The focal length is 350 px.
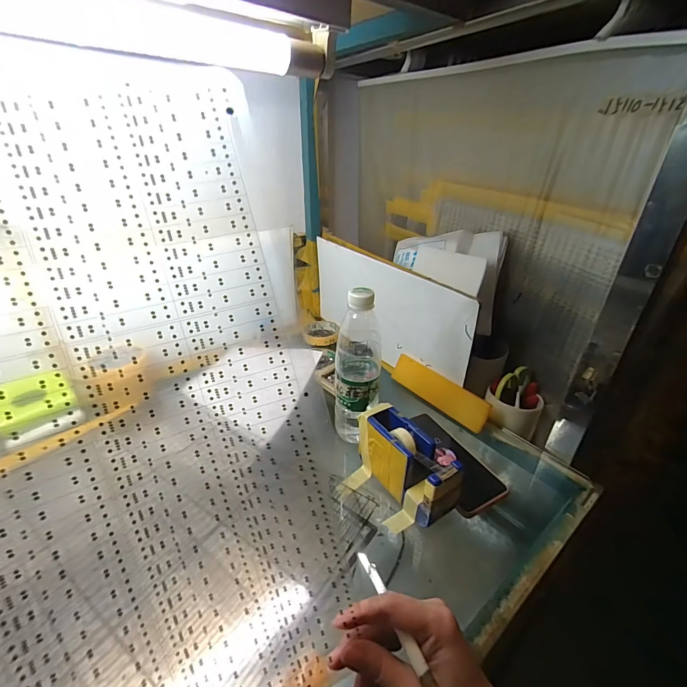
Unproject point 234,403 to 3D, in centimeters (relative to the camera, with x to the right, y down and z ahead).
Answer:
(-7.1, 3.9, 22.9)

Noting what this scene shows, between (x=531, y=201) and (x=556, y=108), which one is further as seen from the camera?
(x=531, y=201)

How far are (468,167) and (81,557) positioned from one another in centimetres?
71.9

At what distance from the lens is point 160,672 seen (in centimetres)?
20.6

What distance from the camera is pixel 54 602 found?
0.605 ft

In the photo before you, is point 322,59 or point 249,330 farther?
point 322,59

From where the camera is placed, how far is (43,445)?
0.620ft

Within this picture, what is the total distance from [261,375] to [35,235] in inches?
5.71

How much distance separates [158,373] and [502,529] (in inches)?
24.17

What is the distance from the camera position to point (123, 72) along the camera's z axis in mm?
202

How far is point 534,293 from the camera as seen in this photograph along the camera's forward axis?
22.41 inches

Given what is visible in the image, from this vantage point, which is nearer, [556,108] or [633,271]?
[633,271]

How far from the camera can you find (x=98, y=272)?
0.202 metres

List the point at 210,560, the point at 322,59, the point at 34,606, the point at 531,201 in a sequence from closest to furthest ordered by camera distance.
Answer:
the point at 34,606
the point at 210,560
the point at 322,59
the point at 531,201

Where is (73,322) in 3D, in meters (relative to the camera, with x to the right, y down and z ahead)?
(-0.153, -0.012, 0.197)

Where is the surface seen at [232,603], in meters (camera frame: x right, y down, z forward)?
(-0.073, 0.172, 0.231)

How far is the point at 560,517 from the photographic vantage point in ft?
1.398

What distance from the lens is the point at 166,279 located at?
0.214 metres

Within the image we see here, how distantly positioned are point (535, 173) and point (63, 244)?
0.585 meters

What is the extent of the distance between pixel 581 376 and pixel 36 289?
541 millimetres

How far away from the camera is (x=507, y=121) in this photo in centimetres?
54.8

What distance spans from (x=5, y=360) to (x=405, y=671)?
1.056 feet

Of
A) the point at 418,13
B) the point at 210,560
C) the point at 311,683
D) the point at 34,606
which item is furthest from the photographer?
the point at 418,13
